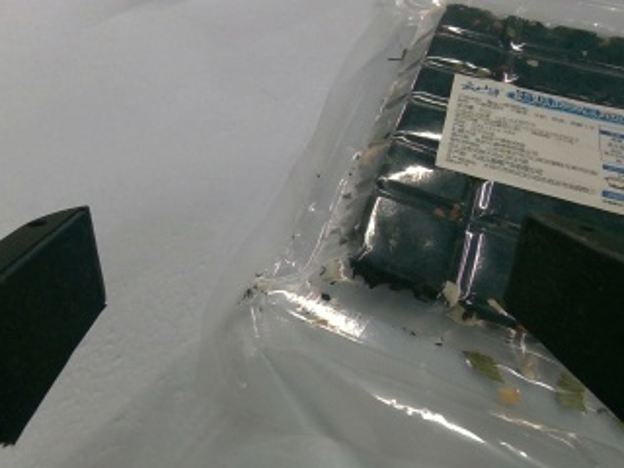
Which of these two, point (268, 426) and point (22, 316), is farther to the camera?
point (268, 426)

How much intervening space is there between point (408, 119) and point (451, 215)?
0.152 feet

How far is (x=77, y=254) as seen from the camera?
7.8 cm

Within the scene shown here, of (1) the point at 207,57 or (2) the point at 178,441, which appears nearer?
(2) the point at 178,441

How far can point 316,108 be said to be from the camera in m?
0.20

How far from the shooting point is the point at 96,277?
8.5cm

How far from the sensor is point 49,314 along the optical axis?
6.9 centimetres

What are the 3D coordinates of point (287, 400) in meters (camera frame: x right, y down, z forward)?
(-0.007, 0.050, 0.126)

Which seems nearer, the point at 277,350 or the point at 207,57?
the point at 277,350

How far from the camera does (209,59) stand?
0.21m

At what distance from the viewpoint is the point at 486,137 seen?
167mm

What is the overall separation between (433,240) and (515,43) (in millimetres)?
120

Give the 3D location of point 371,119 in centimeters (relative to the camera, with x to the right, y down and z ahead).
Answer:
(2.7, -5.2, 19.5)

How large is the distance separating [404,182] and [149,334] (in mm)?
101

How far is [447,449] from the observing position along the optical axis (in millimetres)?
122

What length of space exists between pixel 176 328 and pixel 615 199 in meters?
0.15

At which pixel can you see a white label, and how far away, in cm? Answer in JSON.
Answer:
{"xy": [564, 145], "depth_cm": 16.6}

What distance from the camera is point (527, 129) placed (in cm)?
17.0
